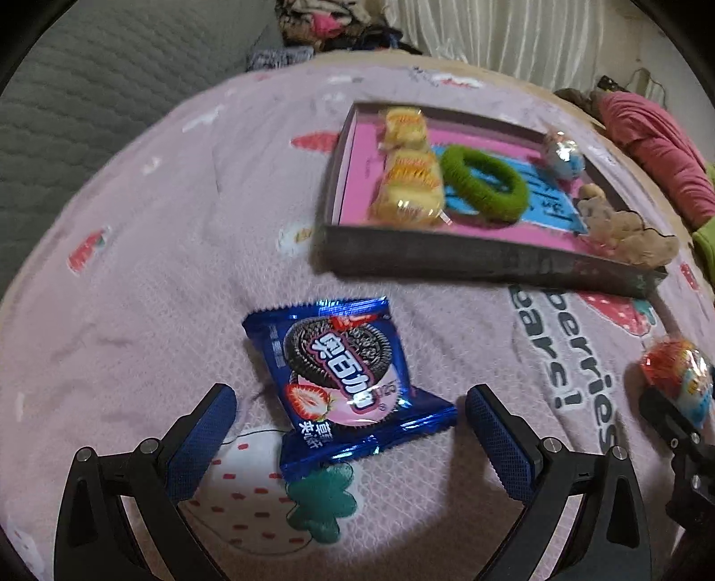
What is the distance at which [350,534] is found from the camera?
8.0 centimetres

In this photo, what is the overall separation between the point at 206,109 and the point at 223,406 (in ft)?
1.678

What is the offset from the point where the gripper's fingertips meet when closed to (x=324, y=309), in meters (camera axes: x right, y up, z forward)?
(-0.012, 0.034, -0.011)

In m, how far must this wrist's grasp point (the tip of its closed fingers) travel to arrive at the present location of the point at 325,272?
0.061

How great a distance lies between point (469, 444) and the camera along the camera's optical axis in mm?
100

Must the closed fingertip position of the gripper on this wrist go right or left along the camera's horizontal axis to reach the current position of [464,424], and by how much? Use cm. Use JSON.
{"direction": "right", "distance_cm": 4.8}

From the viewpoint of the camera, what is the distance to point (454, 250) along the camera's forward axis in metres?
0.139

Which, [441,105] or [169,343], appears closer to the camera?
[169,343]

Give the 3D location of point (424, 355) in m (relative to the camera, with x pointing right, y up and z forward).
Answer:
(0.034, -0.023, 0.128)

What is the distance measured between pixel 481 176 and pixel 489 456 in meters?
0.201

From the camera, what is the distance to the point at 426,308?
144 mm

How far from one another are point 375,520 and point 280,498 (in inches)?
1.49

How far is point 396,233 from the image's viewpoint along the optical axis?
0.443 ft

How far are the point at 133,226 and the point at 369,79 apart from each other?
1.589 ft

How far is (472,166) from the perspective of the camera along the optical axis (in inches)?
7.45

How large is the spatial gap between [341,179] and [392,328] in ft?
0.405

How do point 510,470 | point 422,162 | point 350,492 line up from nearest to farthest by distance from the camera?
point 510,470, point 350,492, point 422,162

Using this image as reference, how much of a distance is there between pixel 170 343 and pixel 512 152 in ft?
1.216

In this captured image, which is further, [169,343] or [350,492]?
[169,343]

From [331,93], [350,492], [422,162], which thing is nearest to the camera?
[350,492]

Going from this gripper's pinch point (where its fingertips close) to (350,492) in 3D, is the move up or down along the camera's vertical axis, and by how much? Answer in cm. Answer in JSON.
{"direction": "down", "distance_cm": 3.8}

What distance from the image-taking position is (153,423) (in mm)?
99

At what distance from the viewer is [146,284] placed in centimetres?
14.4

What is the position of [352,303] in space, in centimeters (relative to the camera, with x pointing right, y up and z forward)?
(0.0, 0.1, 12.4)

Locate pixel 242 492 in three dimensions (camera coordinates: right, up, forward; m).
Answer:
(-0.045, -0.075, 0.086)

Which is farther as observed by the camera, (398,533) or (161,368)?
(161,368)

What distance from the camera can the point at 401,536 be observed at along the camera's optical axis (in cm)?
7.9
